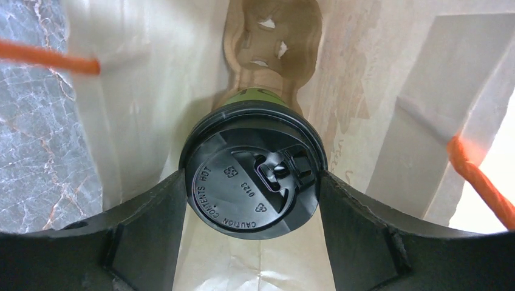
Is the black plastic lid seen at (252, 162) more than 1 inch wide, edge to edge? yes
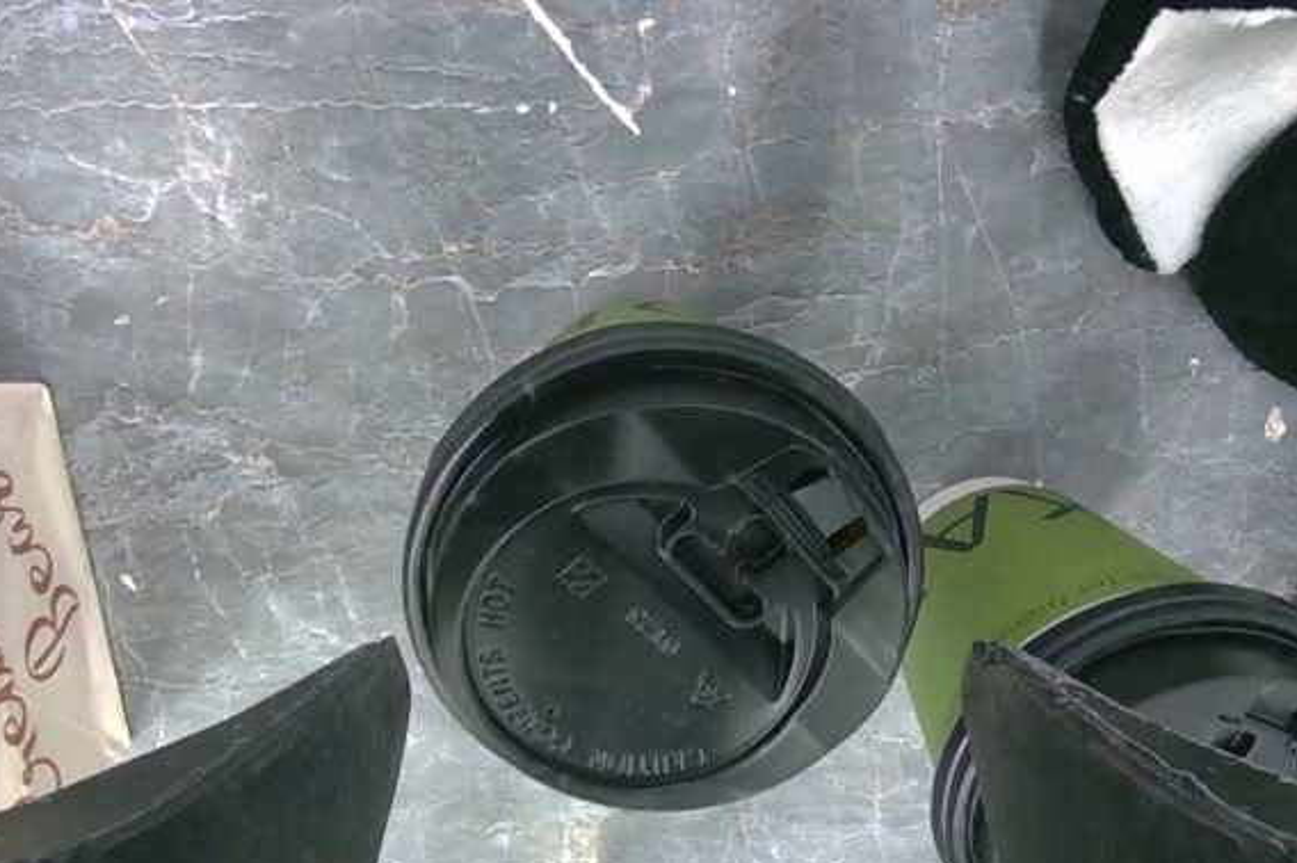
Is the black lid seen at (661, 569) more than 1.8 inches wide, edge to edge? yes
